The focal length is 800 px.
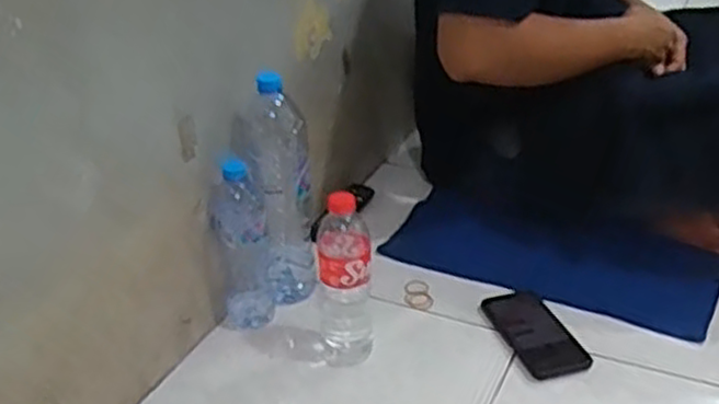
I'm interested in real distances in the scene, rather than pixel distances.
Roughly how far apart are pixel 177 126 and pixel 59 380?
29.7cm

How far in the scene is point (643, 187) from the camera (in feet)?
3.78

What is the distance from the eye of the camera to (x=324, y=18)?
3.655 ft

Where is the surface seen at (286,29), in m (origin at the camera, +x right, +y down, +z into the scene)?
(-0.094, -0.219, 1.035)

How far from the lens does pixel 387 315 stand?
1.04 m

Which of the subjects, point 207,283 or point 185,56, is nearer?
point 185,56

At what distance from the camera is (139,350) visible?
88.8 cm

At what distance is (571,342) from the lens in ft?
3.32

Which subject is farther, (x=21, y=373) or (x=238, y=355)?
(x=238, y=355)

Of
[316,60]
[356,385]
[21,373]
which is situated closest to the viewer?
[21,373]

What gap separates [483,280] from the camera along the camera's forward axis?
114.6 centimetres

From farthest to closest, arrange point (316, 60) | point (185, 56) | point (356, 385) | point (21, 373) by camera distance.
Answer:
point (316, 60) > point (356, 385) > point (185, 56) > point (21, 373)

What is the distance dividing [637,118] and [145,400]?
75.8cm

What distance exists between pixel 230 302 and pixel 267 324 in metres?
0.06

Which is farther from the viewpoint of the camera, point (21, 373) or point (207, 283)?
point (207, 283)

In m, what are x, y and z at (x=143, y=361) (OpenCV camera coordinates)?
(-0.251, 0.186, 0.902)

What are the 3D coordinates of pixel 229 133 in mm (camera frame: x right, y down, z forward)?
(-160, -84, 980)

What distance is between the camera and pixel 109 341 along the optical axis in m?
0.84

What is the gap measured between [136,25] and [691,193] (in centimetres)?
78.6

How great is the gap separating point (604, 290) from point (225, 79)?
58.6 cm

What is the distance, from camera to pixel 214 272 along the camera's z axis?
1.02 metres

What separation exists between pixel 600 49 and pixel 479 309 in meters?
0.38

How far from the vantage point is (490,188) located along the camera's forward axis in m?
1.22
